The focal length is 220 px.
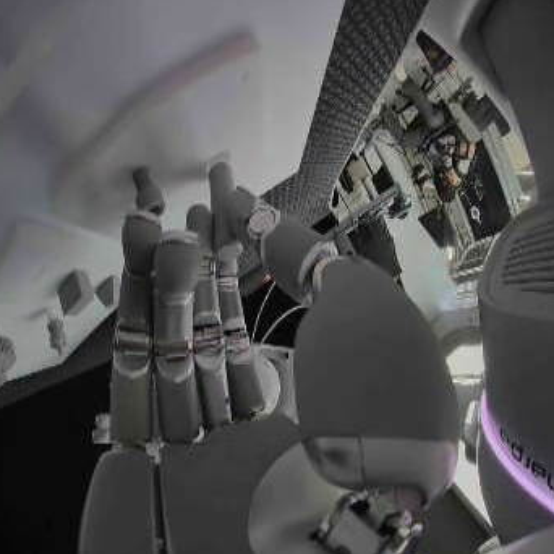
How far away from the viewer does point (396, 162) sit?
269.7 cm

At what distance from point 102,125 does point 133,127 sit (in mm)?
14

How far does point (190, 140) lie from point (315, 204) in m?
0.365

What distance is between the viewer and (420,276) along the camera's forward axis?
9.455 feet

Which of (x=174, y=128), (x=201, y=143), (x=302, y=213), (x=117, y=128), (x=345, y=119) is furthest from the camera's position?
(x=302, y=213)

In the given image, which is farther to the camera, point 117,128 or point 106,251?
point 106,251

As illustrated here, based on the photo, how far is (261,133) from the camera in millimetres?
139

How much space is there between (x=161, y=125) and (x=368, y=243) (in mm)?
1307

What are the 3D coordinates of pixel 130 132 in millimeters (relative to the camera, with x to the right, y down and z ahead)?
(-62, -51, 73)

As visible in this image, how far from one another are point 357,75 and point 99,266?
228mm

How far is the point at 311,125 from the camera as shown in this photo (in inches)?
6.91

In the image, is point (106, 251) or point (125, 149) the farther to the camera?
point (106, 251)

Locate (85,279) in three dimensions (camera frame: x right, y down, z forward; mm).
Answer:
(-126, 0, 109)

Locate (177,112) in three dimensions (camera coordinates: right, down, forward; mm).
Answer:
(-45, -61, 83)

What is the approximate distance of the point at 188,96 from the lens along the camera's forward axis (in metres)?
0.079

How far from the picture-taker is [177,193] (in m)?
0.132

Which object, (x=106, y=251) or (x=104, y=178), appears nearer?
(x=104, y=178)

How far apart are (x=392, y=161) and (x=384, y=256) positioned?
2167 millimetres

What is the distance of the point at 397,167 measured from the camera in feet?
8.879

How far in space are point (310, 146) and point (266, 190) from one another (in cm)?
6.0

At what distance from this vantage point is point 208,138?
11.0cm

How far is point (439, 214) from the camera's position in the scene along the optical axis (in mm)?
2638

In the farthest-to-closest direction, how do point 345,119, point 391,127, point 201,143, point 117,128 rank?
point 391,127
point 345,119
point 201,143
point 117,128
